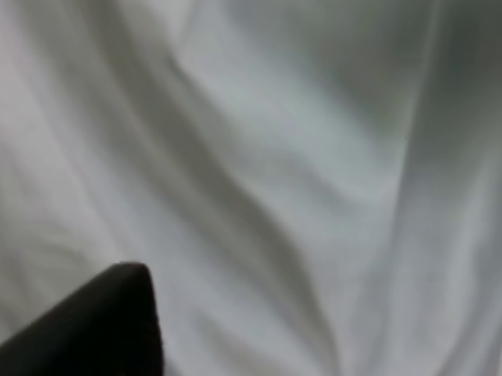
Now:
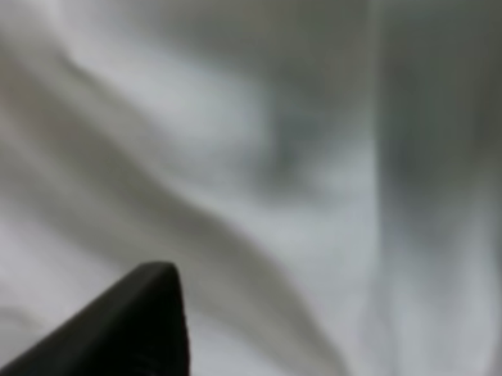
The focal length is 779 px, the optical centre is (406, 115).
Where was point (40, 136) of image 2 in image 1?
[150, 107]
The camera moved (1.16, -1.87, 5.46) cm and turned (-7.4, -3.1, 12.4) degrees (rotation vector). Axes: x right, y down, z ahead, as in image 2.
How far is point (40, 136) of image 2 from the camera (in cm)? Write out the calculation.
Match in image 1: (150, 107)
Lens distortion: small
Corrected for the turn = (150, 107) rotated by (7.4, 3.1, -12.4) degrees = (188, 58)
Disparity in x = 188 - 40 = 148 px
Pixels from centre = 188 - 406 = -218 px
Depth = (focal length * move right - pixels from centre * move ahead) / disparity = (779 * 1.16 - (-218) * 5.46) / 148 = (903.64 - (-1190.28)) / 148 = 2093.92 / 148 = 14.1 cm
